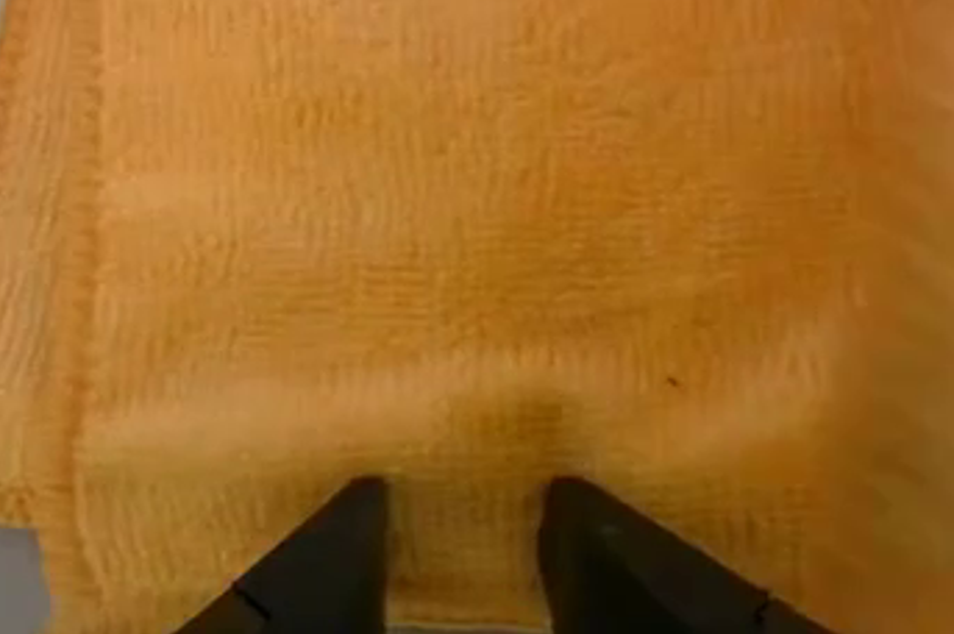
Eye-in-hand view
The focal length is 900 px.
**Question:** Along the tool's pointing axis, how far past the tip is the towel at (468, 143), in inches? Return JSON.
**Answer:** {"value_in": 0.4}

